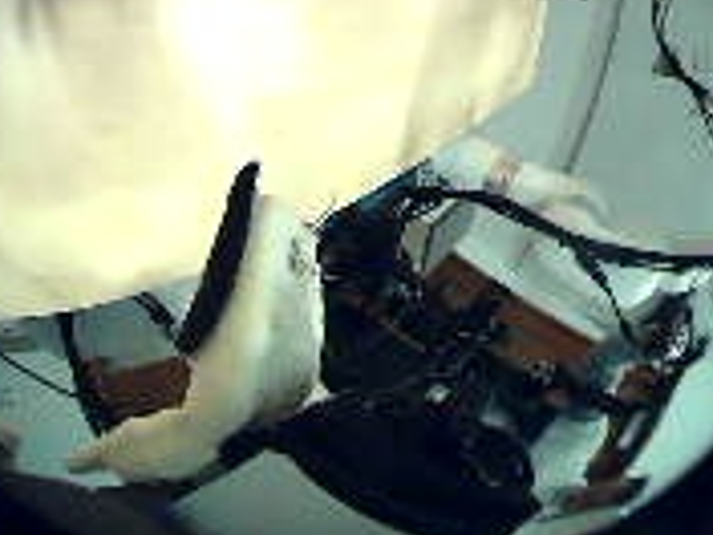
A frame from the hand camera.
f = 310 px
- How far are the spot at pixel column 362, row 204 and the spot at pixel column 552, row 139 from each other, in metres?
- 1.048 m.
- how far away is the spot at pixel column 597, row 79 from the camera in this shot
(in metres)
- 0.833 m.
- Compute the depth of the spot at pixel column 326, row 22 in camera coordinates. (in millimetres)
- 187 mm.
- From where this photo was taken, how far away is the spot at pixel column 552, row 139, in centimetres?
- 112.3 cm.
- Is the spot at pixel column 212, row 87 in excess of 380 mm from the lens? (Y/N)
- N.
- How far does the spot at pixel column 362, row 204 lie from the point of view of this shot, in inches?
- 20.7 in.
